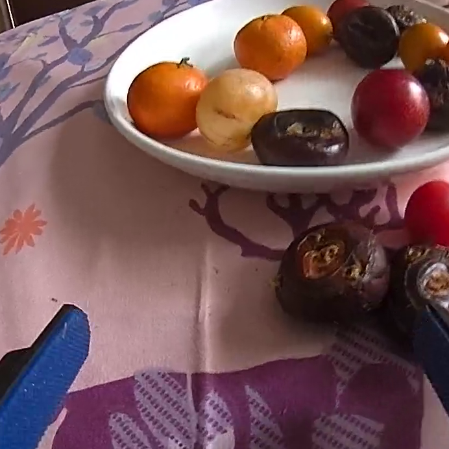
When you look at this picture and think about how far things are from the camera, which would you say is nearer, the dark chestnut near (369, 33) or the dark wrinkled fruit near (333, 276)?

The dark wrinkled fruit

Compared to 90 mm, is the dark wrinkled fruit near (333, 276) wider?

No

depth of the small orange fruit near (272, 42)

About 23.1 cm

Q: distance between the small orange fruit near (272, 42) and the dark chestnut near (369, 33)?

About 6.6 cm

